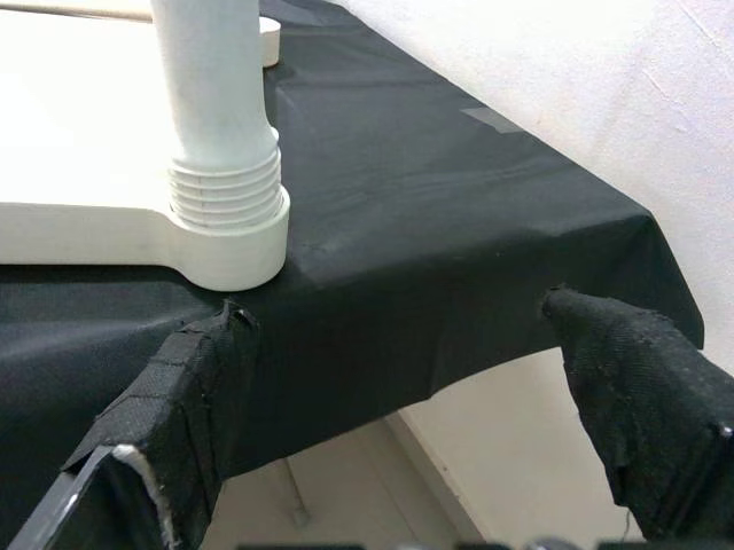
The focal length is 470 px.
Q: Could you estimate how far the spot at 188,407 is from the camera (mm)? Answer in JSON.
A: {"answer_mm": 71}
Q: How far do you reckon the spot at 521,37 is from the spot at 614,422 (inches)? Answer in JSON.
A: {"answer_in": 19.8}
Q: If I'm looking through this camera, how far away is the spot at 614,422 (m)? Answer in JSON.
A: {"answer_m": 0.079}
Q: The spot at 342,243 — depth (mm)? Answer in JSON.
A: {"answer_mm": 294}
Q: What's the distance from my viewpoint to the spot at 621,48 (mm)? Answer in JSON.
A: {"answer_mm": 395}
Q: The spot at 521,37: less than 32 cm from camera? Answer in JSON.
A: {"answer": false}
